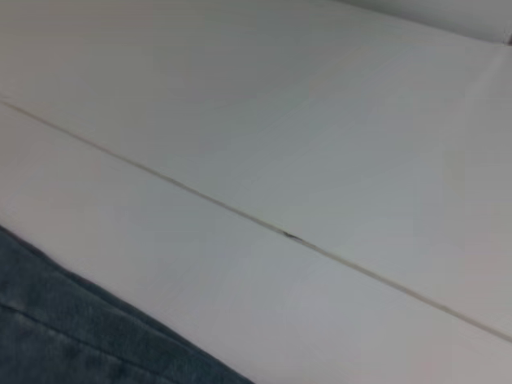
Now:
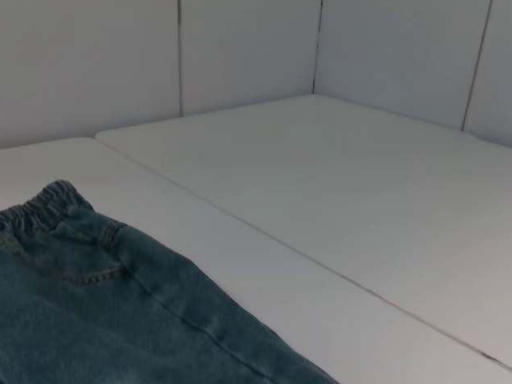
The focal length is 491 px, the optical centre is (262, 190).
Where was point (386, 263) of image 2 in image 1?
[193, 144]
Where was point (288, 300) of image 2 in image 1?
[68, 205]
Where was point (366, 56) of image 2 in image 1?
out of view
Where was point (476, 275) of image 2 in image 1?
[286, 147]
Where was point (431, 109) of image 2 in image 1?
out of view
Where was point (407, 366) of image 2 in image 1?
[205, 261]
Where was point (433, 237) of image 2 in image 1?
[246, 109]
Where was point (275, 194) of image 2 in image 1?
[62, 71]
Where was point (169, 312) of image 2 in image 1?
out of view
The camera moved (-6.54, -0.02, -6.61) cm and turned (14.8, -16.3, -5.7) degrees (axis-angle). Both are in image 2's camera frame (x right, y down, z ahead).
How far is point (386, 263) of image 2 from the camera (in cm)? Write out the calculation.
Match in image 1: (193, 144)
Lens distortion: small
Corrected for the turn = (193, 144) rotated by (-14.8, 16.3, 5.7) degrees = (333, 273)
Shift in x = 333 - 386 = -53 px
Pixels from centre = 333 - 262 = 71 px
Depth = (focal length * move right - pixels from centre * move ahead) / shift = (491 * (-6.54) - 71 * (-6.61)) / (-53) = (-3211.14 - (-469.31)) / (-53) = -2741.83 / (-53) = 51.7 cm
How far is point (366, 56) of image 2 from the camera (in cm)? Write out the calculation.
Match in image 1: out of view, so can't triangulate
Depth by eye ~ 111.4 cm
